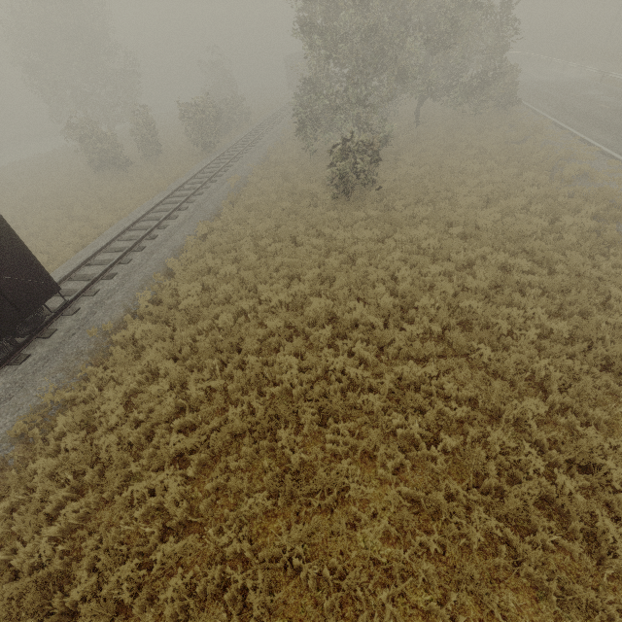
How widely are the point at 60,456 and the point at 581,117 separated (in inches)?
1251

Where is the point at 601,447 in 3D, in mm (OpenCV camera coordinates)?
(5112, 2406, 5480)

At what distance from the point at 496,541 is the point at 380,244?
949 centimetres

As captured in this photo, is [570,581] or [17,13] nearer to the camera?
[570,581]

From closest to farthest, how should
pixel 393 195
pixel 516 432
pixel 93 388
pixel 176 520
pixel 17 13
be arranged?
pixel 176 520 → pixel 516 432 → pixel 93 388 → pixel 393 195 → pixel 17 13

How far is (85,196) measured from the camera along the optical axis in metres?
22.0

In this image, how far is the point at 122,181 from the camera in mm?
23672

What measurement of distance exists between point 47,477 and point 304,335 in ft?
21.9

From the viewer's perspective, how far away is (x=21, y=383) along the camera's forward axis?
8430 millimetres

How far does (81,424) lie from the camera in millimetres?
7605

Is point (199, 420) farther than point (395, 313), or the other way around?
point (395, 313)

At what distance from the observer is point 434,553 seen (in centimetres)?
504

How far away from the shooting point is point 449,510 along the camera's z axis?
535cm

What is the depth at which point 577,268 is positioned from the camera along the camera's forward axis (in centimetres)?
927

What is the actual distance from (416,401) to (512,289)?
5.06 meters

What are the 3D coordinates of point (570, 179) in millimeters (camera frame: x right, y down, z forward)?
(11657, -5905, 13945)

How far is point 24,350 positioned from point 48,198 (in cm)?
1982

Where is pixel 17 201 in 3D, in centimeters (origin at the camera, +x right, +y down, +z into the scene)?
(-2196, -817, 2323)

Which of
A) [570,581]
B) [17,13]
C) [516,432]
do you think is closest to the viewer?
[570,581]

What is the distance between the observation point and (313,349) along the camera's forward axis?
873cm

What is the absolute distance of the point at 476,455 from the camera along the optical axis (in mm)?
5922
